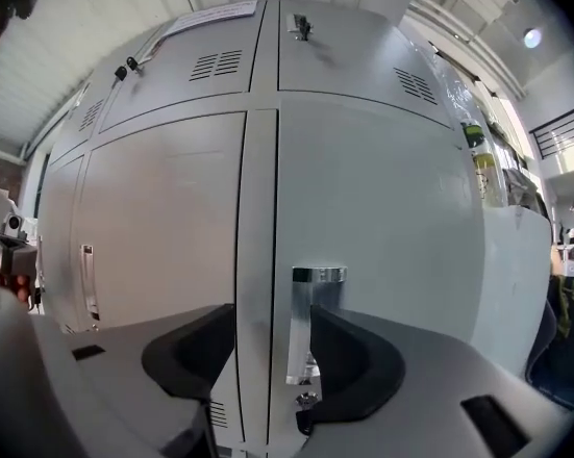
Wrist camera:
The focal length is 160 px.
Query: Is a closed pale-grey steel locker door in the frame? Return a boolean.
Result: True
